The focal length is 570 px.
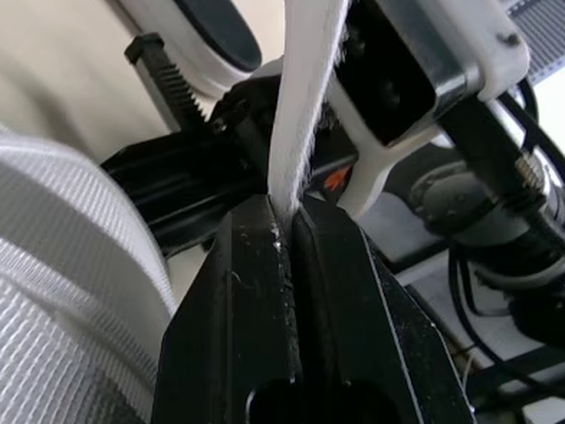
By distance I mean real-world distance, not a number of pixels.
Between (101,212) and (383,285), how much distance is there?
0.183 ft

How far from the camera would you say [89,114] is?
213mm

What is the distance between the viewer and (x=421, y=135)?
156 mm

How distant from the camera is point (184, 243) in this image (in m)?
0.144

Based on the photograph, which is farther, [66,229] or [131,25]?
[131,25]

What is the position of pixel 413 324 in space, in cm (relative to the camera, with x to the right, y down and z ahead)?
(1.5, 1.3, 6.7)

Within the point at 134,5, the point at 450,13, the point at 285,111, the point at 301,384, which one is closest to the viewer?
the point at 301,384

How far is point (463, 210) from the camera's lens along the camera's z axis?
10.33 inches

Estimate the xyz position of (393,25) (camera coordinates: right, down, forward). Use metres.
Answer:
(0.027, -0.045, 0.136)

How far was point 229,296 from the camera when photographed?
0.223 feet

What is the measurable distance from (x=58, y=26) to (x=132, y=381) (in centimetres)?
19.4

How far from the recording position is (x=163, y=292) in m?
0.100

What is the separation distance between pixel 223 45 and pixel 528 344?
0.248 m

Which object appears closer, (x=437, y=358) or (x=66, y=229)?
(x=437, y=358)

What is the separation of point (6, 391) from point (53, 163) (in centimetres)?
4.7

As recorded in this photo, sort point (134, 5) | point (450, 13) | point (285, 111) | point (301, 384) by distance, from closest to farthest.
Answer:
point (301, 384) → point (285, 111) → point (450, 13) → point (134, 5)

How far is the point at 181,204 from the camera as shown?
5.49 inches

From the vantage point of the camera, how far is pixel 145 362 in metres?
0.077

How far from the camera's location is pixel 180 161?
14.6 cm

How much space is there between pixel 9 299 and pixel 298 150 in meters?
0.046

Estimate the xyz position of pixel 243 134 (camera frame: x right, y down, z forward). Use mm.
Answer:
(-11, -22, 156)

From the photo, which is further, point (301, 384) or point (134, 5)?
point (134, 5)

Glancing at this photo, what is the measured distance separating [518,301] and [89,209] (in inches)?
10.98
